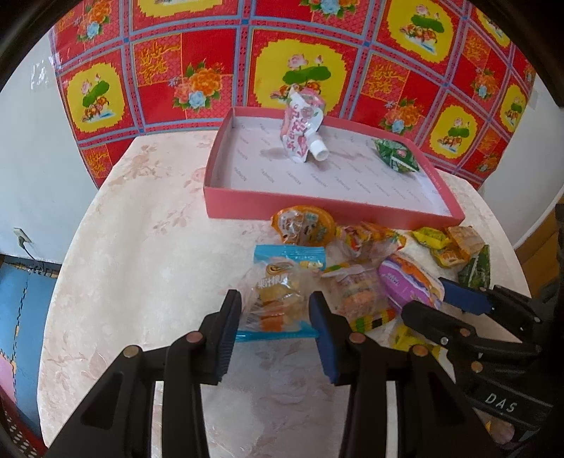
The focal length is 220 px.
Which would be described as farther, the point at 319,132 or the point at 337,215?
the point at 319,132

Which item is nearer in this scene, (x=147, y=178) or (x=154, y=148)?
(x=147, y=178)

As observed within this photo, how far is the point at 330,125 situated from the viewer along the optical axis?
0.265 m

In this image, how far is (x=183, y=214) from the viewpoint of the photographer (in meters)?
0.170

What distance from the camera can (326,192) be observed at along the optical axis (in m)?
0.204

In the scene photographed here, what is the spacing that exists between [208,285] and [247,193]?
0.225ft

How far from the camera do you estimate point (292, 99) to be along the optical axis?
0.636 ft

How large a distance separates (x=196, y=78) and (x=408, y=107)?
0.299 metres

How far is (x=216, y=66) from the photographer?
190 millimetres

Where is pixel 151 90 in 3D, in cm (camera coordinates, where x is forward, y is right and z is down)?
(19.6, -15.8, -19.5)

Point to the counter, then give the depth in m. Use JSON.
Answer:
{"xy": [116, 254], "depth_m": 0.139}

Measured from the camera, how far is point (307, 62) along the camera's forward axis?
0.633ft

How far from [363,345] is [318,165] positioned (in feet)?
0.664

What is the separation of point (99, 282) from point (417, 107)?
0.435m

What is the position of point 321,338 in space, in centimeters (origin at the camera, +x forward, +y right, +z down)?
(8.9, 2.2, 4.5)

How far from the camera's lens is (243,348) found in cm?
11.7

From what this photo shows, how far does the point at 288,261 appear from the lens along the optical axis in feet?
0.393

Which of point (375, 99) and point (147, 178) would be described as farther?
point (375, 99)
